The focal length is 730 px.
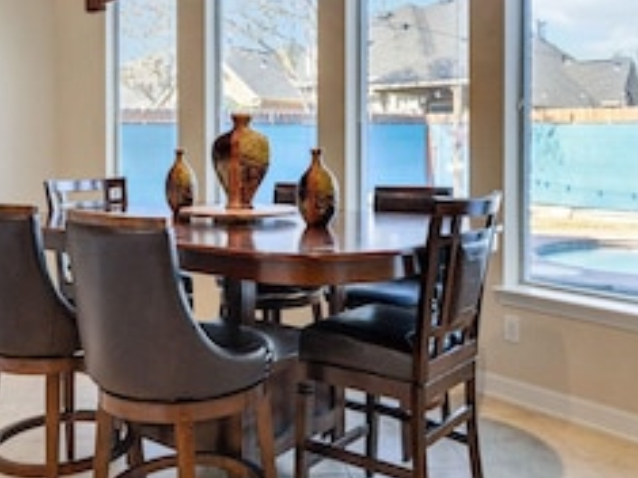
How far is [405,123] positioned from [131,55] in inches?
69.7

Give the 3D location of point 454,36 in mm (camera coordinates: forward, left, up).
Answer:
(3327, -632, 959)

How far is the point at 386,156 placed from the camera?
12.0 ft

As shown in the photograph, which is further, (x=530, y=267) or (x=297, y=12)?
(x=297, y=12)

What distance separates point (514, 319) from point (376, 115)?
47.5 inches

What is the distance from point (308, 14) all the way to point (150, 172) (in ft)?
4.42

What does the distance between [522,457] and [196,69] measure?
8.51ft

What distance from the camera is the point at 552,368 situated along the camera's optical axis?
3.06m

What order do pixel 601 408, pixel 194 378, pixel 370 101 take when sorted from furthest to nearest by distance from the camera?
1. pixel 370 101
2. pixel 601 408
3. pixel 194 378

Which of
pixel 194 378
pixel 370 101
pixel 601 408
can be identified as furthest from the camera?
pixel 370 101

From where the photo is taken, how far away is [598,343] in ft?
9.49

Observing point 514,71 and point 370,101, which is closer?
point 514,71

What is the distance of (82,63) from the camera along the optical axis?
13.8ft

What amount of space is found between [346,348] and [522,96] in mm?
1599

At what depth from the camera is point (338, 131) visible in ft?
12.1

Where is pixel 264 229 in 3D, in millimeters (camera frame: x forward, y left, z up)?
(2365, 178, 43)

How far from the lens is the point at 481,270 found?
2114mm

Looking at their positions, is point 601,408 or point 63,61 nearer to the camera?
point 601,408

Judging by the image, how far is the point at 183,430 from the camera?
1.84 meters

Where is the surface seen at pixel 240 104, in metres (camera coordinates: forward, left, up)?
(4.06, 0.45, 0.78)

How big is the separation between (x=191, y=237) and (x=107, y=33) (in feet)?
8.28

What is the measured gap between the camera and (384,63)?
11.8ft

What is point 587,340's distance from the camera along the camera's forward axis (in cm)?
293
